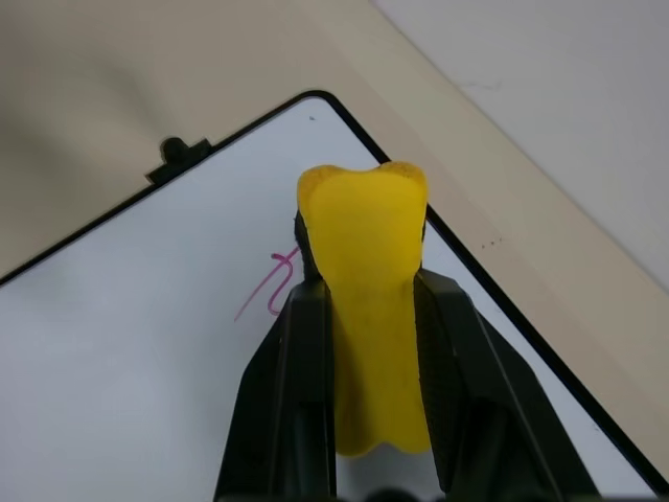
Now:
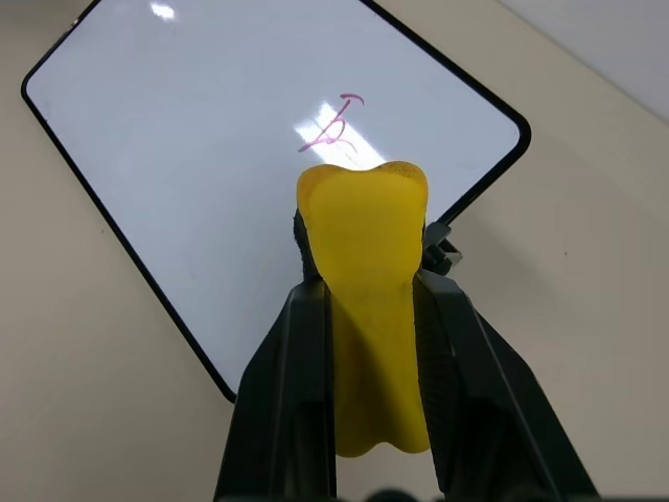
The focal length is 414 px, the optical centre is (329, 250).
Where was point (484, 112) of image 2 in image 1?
out of view
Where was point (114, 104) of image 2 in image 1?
[113, 404]
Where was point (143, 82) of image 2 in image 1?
[169, 382]
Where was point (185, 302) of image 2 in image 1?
out of view
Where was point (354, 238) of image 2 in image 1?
moved
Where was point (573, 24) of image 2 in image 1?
out of view
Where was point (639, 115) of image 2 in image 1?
out of view
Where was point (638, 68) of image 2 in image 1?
out of view
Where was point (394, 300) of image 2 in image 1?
moved
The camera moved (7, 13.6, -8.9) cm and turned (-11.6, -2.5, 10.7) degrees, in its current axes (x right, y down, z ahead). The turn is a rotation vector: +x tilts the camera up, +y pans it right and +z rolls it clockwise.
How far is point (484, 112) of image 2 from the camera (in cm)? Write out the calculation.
Same point in image 1: out of view, so can't triangulate
Depth ~ 19.8 cm
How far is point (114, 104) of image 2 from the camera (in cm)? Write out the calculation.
Same point in image 1: (113, 404)
Lens distortion: small
Without the rotation = (113, 404) rotated by (11.6, 2.5, -10.7) degrees = (169, 345)
Shift in y = 345 - 104 = 241 px
Pixels from centre = 345 - 250 = 95 px
Depth = (focal length * move down - pixels from centre * move ahead) / shift = (414 * 13.6 - 95 * (-8.9)) / 241 = (5630.4 - (-845.5)) / 241 = 6475.9 / 241 = 26.9 cm
